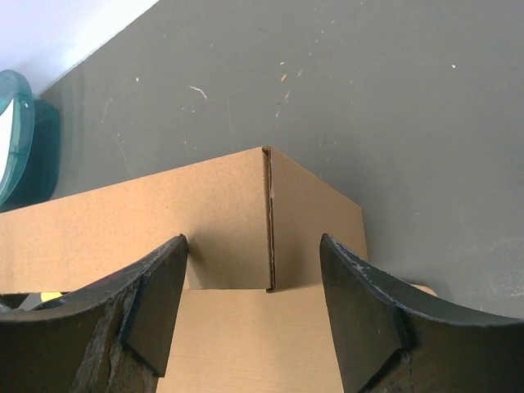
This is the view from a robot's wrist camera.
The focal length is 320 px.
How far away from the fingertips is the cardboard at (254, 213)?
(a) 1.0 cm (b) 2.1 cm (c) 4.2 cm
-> b
